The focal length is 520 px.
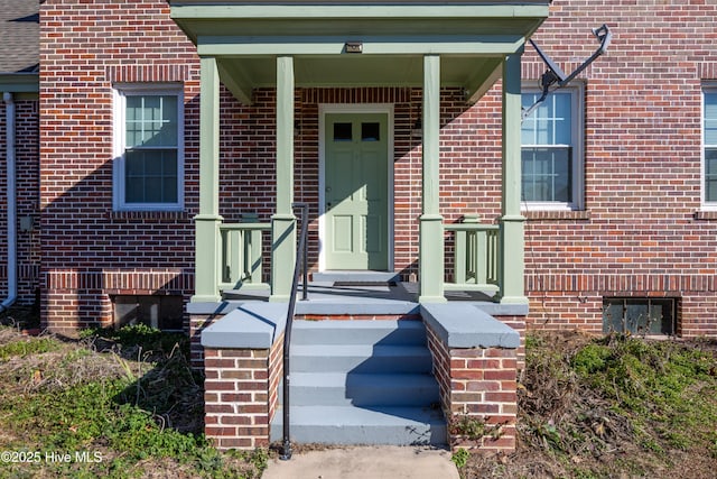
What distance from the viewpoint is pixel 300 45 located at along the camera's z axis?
192 inches

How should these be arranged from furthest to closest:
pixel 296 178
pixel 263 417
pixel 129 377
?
pixel 296 178, pixel 129 377, pixel 263 417

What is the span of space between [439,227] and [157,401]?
2.88 metres

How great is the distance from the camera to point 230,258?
5.22 metres

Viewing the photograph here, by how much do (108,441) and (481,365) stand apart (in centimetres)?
273

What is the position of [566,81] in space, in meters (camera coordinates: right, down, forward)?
(2.45, -1.86, 6.14)

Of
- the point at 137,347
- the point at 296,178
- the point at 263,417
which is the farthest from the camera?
the point at 296,178

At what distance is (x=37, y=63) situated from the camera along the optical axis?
7.64 metres

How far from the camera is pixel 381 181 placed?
6.93 metres

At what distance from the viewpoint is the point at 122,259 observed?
266 inches

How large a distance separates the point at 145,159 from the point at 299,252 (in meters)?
3.68

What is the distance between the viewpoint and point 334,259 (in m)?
6.93

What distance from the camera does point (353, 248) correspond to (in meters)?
6.94

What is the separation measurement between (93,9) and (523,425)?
22.7 feet

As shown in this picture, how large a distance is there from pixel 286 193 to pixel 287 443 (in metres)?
2.26

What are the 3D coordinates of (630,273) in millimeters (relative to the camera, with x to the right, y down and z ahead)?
(3412, 422, 6535)

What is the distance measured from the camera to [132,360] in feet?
17.8

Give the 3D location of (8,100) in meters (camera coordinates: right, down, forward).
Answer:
(-5.03, -2.00, 7.47)

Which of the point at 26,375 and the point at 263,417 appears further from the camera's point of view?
the point at 26,375

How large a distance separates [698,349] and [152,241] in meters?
6.67

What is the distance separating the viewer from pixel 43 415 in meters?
4.17

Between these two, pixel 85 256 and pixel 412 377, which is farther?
pixel 85 256

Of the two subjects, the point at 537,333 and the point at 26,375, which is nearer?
the point at 26,375
